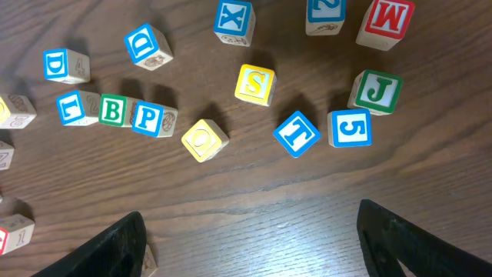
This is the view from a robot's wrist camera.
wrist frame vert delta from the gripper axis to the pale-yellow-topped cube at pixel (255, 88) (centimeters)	up by 2.0
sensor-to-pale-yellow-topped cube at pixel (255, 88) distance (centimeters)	21.7
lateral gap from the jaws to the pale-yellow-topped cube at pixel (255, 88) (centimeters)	right by 0.9
